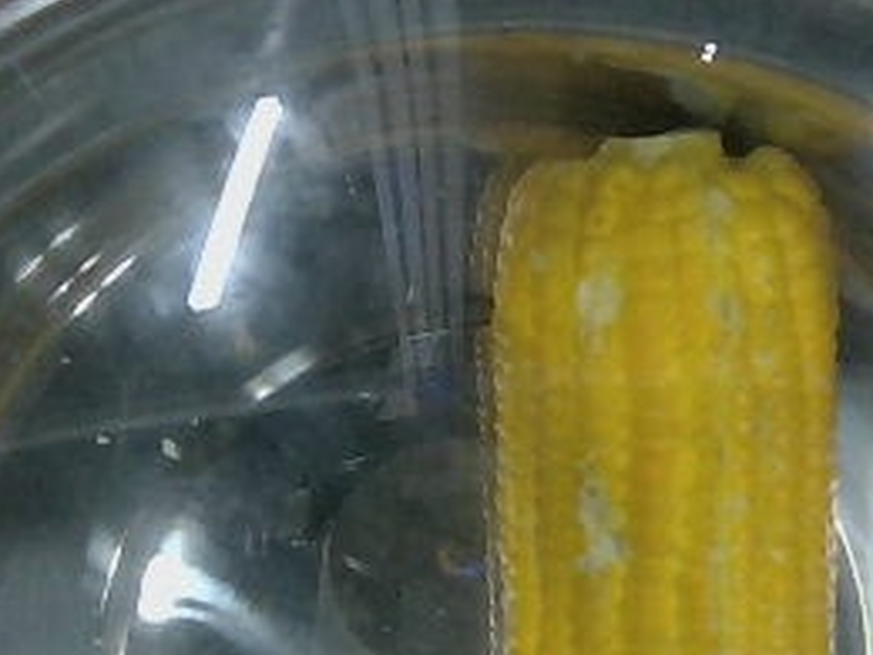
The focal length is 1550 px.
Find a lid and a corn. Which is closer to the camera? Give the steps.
Lid: at (72, 418), depth ≈ 25.5 cm
Corn: at (663, 344), depth ≈ 21.6 cm
Depths: 21.6 < 25.5
Closer to the camera: corn
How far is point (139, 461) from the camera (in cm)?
26.6
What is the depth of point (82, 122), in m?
0.19
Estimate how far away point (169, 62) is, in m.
0.19
